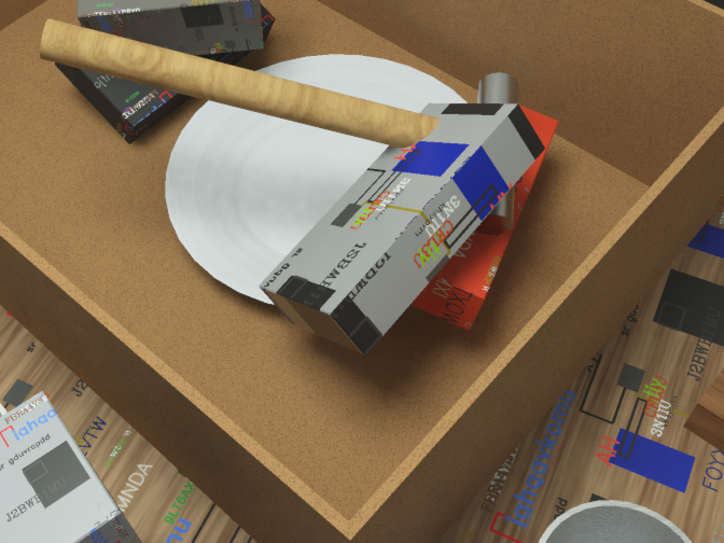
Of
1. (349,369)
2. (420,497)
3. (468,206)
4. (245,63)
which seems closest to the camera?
(420,497)

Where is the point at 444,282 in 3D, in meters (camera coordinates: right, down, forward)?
(0.051, 0.007, 0.577)

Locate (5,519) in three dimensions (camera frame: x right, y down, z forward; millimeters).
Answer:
(-145, 101, 369)

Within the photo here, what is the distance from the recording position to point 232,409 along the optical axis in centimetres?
61.5

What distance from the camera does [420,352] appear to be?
637 mm

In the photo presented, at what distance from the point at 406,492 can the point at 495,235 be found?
22.7cm

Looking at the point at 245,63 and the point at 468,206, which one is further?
the point at 245,63

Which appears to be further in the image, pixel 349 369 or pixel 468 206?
pixel 349 369

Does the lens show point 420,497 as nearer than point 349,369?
Yes

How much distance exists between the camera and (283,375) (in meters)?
0.629

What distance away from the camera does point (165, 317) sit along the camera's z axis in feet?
2.155

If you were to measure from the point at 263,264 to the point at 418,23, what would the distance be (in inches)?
10.06

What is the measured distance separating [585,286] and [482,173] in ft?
0.337

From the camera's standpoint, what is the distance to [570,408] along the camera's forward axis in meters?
0.615

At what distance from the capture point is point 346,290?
515 mm

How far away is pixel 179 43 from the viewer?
2.316ft

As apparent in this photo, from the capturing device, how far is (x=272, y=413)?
2.011 ft

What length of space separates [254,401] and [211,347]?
0.053 metres

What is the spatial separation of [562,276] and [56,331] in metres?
0.352

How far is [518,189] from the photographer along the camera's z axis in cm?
63.5

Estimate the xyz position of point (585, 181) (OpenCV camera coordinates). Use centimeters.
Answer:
(17.2, -6.9, 72.0)

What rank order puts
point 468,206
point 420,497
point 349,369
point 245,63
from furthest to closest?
point 245,63 → point 349,369 → point 468,206 → point 420,497

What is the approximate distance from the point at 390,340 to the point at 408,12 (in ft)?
0.966
